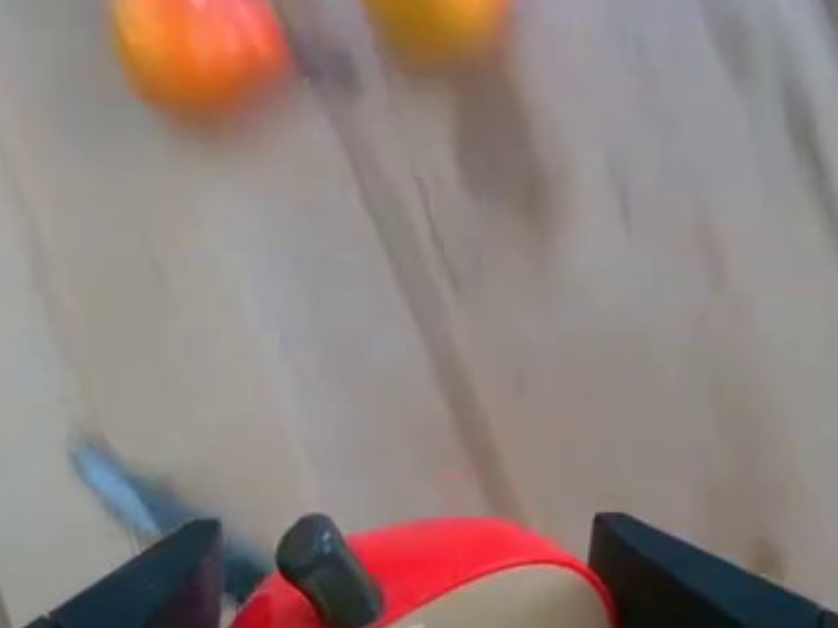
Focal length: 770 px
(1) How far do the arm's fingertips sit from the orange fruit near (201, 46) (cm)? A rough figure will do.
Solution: 11
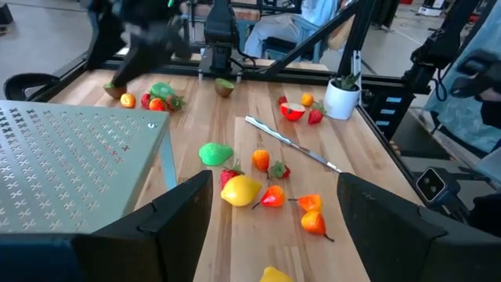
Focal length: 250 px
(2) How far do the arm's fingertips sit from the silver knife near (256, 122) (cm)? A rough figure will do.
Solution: 44
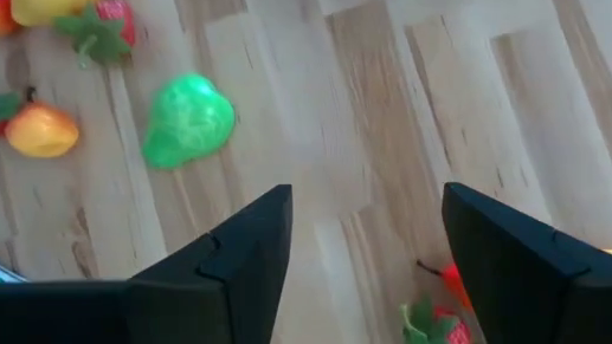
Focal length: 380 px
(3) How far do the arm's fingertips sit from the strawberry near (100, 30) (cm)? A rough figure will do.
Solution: 19
